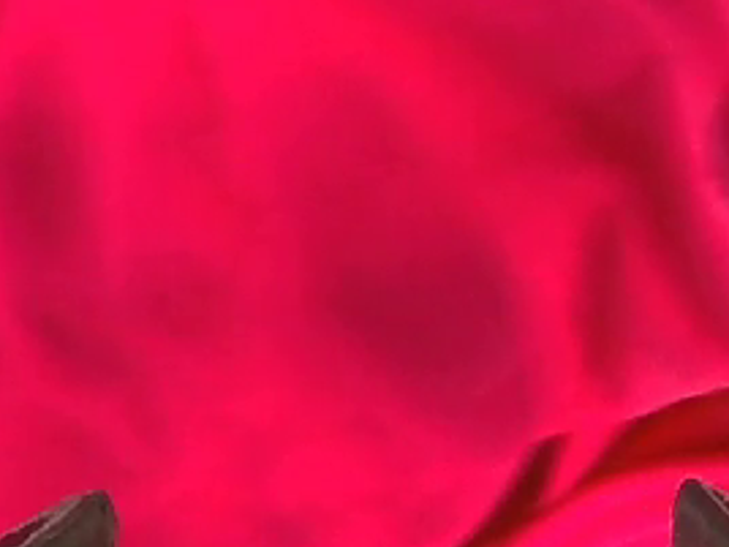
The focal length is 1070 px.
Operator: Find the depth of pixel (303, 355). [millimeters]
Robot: about 168mm
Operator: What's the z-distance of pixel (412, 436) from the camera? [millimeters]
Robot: about 167mm
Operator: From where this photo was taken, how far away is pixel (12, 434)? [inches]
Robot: about 7in
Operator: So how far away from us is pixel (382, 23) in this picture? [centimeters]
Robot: about 17cm
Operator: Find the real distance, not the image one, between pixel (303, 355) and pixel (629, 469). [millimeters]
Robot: about 59mm
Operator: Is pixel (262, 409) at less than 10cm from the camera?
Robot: no
